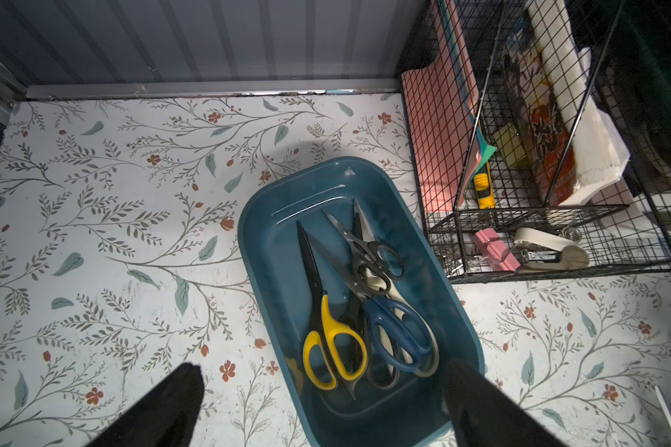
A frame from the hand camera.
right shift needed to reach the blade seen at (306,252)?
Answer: No.
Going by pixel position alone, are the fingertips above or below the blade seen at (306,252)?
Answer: The fingertips appear below the blade seen at (306,252) in the shot.
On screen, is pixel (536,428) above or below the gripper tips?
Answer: Pixel (536,428) appears below the gripper tips in the photo.
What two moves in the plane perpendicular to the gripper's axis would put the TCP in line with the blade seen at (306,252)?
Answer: You'd move 16 mm left and 71 mm down.
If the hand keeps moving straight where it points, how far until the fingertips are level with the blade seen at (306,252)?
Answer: Looks like 194 mm.
